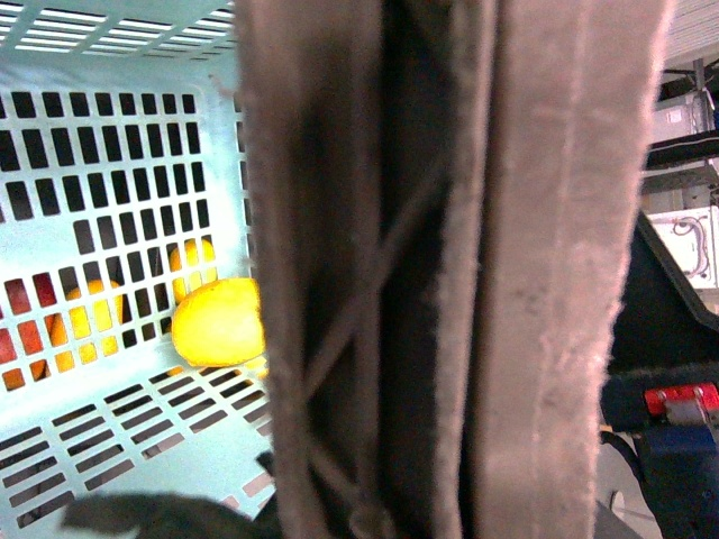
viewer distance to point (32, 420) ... 11.1 in.
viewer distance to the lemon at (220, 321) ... 12.1 in.
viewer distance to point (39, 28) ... 7.6 in.
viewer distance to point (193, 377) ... 12.9 in.
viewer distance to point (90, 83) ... 10.1 in.
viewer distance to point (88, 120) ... 10.4 in.
